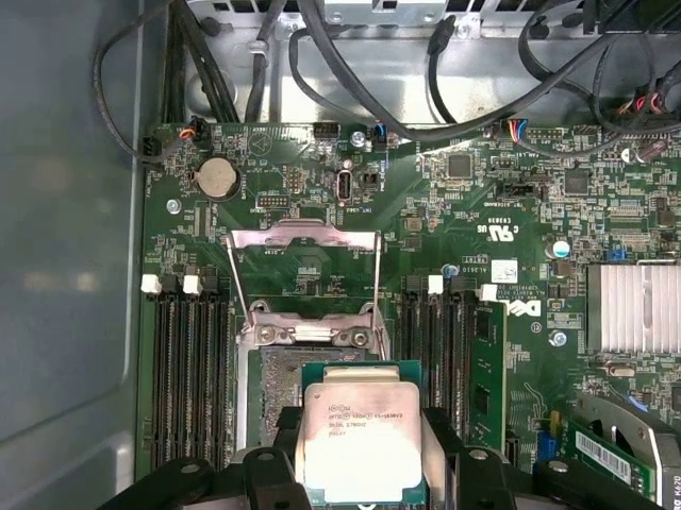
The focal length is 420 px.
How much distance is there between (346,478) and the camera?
5.83 inches

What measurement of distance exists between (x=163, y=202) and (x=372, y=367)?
0.451 feet

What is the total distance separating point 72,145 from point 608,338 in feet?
0.811

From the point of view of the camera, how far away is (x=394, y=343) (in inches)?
8.25

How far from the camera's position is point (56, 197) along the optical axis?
0.518 ft

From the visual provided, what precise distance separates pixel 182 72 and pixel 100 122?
0.070m

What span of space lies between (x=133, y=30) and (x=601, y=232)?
0.807 ft

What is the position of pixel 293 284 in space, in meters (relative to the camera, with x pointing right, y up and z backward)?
(-0.023, -0.012, -0.213)

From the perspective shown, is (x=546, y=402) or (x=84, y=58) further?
(x=546, y=402)

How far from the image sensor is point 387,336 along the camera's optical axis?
21.0 cm

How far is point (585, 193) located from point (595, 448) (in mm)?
119

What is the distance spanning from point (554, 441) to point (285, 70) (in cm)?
23.2

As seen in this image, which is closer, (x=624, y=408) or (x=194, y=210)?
(x=624, y=408)

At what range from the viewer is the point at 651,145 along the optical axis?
19.8 centimetres

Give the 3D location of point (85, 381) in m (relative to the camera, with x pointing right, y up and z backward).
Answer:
(-0.107, -0.052, -0.178)

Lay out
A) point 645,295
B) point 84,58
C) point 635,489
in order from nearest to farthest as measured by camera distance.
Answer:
1. point 635,489
2. point 84,58
3. point 645,295

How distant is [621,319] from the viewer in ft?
0.641

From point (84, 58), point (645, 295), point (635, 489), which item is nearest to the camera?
point (635, 489)

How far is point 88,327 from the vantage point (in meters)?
0.179

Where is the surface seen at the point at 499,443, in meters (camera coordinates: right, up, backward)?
(0.068, -0.077, -0.176)

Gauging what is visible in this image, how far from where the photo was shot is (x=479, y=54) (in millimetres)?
229

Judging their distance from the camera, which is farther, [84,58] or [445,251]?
[445,251]

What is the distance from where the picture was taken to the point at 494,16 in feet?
0.732
